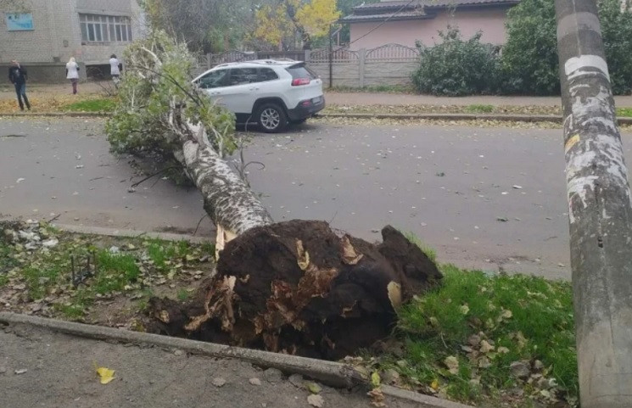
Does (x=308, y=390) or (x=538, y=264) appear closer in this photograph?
(x=308, y=390)

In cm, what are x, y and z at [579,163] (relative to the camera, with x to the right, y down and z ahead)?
(150, -23, 329)

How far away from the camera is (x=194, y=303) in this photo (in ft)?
14.1

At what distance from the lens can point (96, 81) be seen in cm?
3516

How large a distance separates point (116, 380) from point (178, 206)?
15.3ft

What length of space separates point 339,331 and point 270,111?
10.7 metres

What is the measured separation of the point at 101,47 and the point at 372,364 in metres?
36.8

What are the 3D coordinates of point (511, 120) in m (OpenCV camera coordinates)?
(5.03, -2.14, 14.92)

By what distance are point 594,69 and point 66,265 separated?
4718 mm

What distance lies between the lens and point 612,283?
2.88 metres

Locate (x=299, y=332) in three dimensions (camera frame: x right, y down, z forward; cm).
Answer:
(-12, 89, 403)

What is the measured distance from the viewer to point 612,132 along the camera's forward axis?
10.9 ft

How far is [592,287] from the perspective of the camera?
2918mm

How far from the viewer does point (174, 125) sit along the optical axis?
9.22 meters

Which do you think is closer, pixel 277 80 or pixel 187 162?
pixel 187 162

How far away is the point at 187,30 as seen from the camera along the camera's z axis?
28.5 meters

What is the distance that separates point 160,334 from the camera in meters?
4.14

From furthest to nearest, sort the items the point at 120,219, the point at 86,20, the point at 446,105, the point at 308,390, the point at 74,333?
the point at 86,20 > the point at 446,105 > the point at 120,219 > the point at 74,333 > the point at 308,390

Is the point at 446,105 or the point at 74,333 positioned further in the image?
the point at 446,105

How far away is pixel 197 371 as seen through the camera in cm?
359

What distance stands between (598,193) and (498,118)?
12.5 m

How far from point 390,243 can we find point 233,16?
29.3 meters

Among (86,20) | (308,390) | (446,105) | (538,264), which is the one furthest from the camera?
(86,20)
